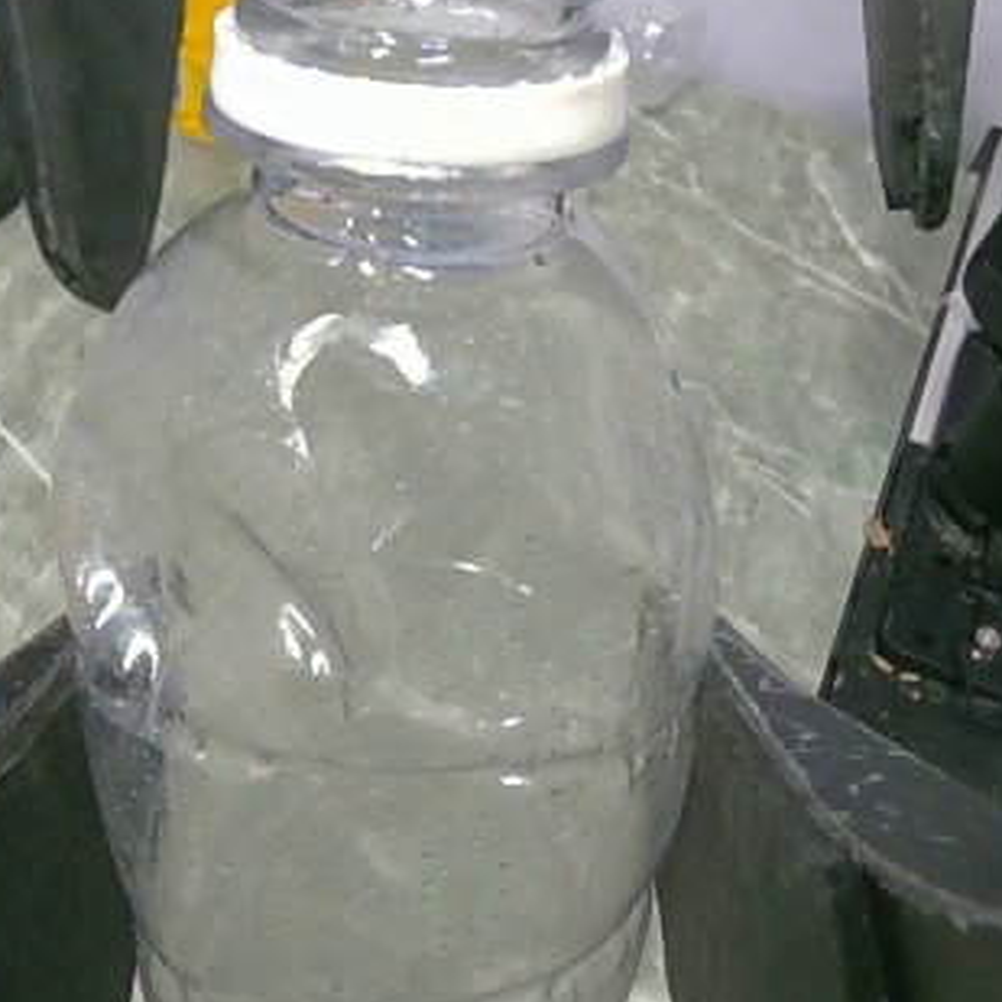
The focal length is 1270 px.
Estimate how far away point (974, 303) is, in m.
0.457
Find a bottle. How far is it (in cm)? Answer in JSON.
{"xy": [384, 504], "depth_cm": 9.1}
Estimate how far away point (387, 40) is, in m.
0.083
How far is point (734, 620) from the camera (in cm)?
47.5
